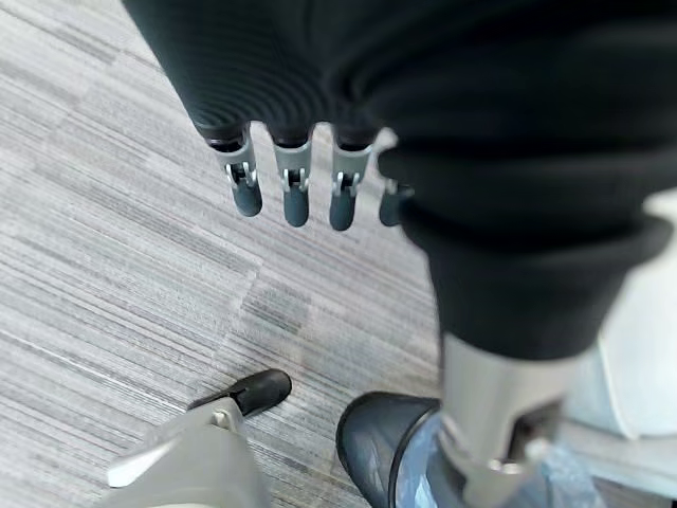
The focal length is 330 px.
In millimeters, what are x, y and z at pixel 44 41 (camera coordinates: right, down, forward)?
(-535, -412, 579)

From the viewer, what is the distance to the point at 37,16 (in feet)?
1.915

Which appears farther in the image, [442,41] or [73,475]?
[73,475]

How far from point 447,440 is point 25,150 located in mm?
753

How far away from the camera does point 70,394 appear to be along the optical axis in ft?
1.647

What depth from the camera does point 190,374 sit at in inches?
21.40

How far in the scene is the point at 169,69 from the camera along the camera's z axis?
7.4cm

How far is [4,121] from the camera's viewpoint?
541mm

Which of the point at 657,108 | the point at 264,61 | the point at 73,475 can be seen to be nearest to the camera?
the point at 657,108

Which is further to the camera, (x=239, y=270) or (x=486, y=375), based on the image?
(x=239, y=270)

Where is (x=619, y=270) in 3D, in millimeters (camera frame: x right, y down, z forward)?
(45, 0, 54)

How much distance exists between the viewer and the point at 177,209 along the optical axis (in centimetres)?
58.1

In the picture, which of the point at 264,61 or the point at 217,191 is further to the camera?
the point at 217,191

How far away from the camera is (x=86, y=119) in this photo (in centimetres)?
57.3

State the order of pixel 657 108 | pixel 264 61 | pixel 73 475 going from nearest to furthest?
pixel 657 108, pixel 264 61, pixel 73 475

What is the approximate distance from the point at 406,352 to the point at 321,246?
10.38 inches

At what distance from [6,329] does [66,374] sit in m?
0.109

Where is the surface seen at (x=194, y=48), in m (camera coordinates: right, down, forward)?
(-0.029, -0.044, 0.064)

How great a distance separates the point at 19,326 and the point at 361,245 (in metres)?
0.564

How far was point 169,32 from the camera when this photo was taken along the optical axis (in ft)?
0.198

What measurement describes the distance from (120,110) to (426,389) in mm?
757

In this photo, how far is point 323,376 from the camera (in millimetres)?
592

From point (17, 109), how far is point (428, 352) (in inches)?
33.11
